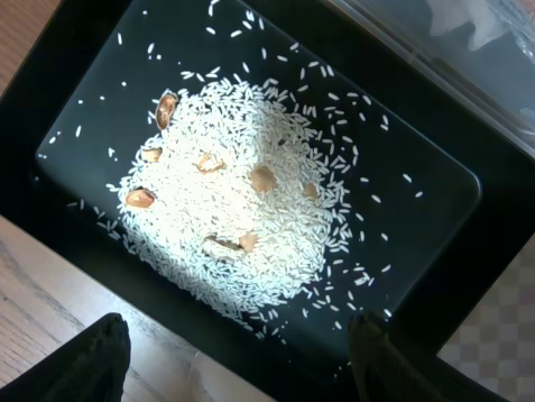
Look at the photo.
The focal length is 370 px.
Compared with the jaws, the black tray at (459, 230) is off to the right.
In camera coordinates, the black tray at (459, 230) has a depth of 23.2 centimeters.
